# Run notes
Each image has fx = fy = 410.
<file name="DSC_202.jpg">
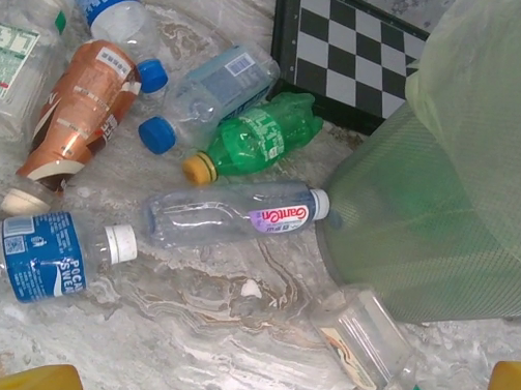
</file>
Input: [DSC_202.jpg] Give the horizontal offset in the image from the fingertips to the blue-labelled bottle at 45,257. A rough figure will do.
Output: Left by 17 cm.
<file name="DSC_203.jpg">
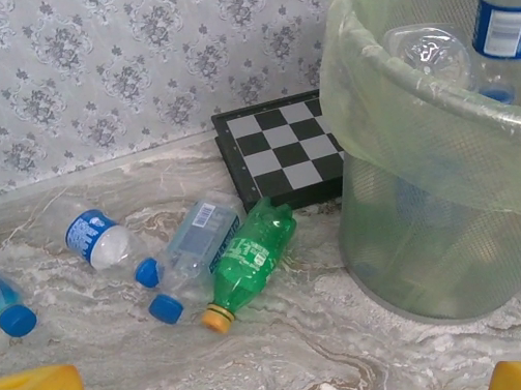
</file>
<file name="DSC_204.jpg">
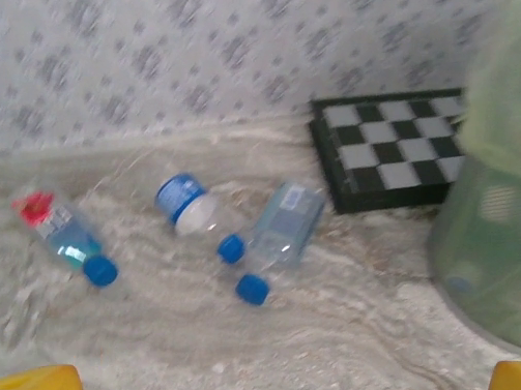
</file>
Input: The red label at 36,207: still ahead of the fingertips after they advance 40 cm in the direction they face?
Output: No.
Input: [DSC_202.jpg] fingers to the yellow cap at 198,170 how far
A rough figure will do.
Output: 30 cm.
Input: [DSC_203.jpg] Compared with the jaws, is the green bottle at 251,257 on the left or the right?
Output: Left.
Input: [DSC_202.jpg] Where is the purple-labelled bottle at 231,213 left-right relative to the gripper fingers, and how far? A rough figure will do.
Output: Left by 5 cm.
